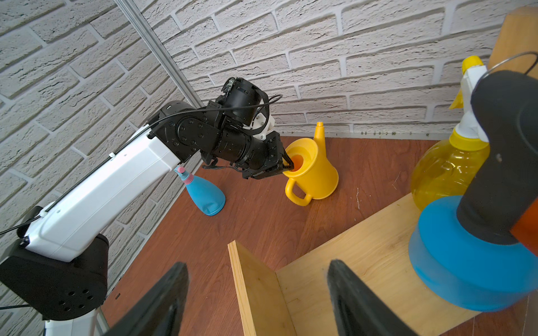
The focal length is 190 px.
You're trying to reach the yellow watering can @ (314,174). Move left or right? right
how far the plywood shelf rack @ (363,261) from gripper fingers 28.3 cm
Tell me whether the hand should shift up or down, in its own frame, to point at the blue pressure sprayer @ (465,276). down
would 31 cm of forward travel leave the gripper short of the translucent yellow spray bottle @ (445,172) no
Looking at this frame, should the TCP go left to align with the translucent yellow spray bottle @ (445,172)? no
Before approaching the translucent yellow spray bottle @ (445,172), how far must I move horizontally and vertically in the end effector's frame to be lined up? 24.0 cm to the right / 2.9 cm down
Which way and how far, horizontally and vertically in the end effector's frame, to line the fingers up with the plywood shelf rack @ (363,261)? 16.6 cm to the right / 17.7 cm down
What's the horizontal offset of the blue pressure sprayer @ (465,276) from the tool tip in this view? 19.2 cm to the right
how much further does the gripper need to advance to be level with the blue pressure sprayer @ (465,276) 5.4 cm
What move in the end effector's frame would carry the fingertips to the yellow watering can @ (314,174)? 11.8 cm to the right / 11.6 cm down / 30.4 cm forward
